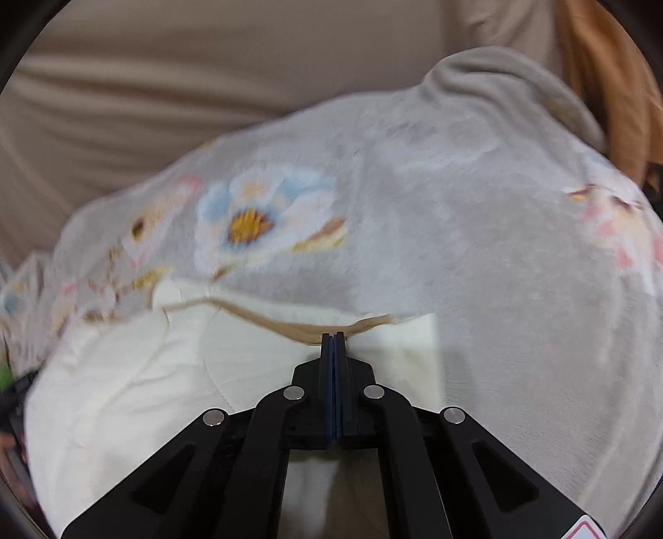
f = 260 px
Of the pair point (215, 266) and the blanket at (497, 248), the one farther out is point (215, 266).
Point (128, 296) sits 265mm from the camera.
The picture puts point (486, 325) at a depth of 148mm.
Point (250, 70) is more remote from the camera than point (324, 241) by 97mm.
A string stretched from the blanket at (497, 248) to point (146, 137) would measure 601mm.
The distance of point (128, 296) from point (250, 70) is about 414mm.
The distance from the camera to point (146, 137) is 356mm.
